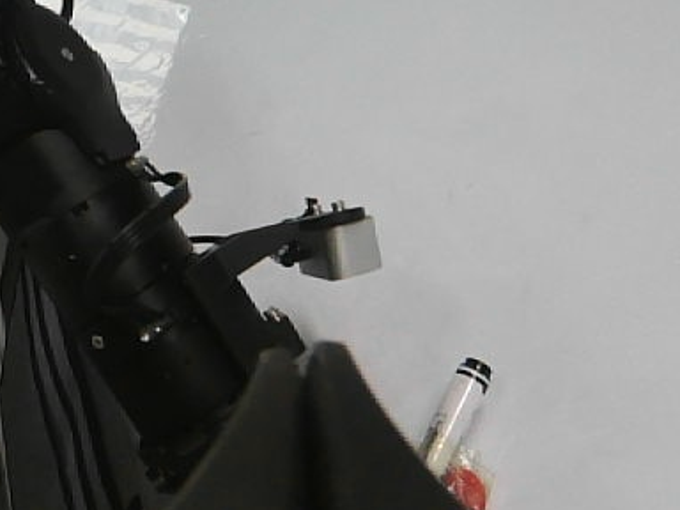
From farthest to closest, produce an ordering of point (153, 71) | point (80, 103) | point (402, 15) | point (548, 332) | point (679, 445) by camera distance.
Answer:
1. point (153, 71)
2. point (402, 15)
3. point (548, 332)
4. point (679, 445)
5. point (80, 103)

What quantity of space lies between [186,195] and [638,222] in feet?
0.713

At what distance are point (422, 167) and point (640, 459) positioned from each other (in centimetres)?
19.9

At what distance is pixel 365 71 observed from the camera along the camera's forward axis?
559 mm

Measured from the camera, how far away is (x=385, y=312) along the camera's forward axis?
0.447 m

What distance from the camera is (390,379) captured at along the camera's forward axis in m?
0.423

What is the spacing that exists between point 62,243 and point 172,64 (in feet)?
1.209

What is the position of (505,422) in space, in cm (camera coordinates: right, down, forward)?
(7.2, 7.2, 39.0)

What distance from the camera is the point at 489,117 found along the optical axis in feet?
1.615

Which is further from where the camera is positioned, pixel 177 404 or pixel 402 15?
pixel 402 15

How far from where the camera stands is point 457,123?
0.501 m

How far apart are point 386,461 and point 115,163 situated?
26.3 centimetres

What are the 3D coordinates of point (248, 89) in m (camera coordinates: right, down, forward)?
(-0.064, -0.116, 0.601)

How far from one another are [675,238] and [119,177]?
253mm

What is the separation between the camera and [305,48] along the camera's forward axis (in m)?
0.601

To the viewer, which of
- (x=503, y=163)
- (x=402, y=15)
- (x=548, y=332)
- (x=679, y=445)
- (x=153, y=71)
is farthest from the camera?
(x=153, y=71)

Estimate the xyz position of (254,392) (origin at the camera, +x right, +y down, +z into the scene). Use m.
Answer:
(-0.010, 0.015, 0.099)

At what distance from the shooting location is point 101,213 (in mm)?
321

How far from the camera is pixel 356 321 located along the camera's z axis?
45.1 cm

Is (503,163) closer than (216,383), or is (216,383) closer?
(216,383)

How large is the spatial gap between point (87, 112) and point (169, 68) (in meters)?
0.355

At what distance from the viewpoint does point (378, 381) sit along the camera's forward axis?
1.394 ft

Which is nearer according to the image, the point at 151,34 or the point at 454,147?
the point at 454,147
